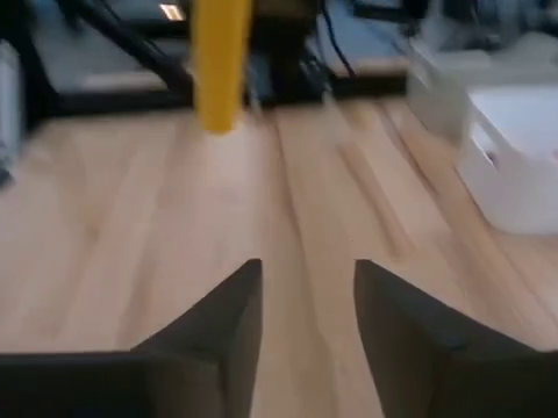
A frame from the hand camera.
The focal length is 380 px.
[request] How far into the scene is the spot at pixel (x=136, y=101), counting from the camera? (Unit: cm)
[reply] about 54.9 cm
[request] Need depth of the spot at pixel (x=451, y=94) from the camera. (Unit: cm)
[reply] about 43.6 cm
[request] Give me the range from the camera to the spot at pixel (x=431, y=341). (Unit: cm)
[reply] about 6.4 cm
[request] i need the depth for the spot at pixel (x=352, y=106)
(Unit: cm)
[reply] about 55.0 cm
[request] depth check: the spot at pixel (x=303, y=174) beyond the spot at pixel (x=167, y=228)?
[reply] yes
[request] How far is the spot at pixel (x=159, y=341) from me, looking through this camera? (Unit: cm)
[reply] about 6.0 cm
